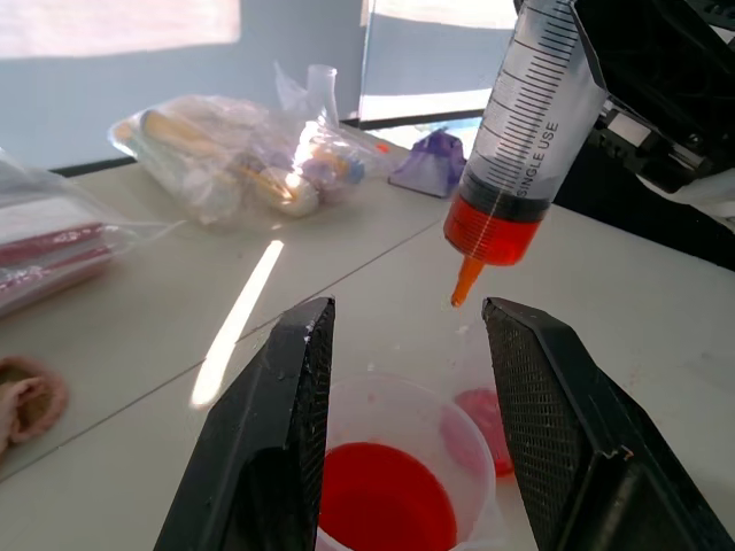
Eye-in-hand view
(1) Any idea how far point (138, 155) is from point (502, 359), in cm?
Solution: ~61.3 centimetres.
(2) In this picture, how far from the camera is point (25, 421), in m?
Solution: ~0.300 metres.
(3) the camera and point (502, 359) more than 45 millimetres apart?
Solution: Yes.
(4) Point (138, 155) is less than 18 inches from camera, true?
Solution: No.
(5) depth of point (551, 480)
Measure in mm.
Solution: ~67 millimetres.
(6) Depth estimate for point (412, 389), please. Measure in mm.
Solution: ~242 millimetres.
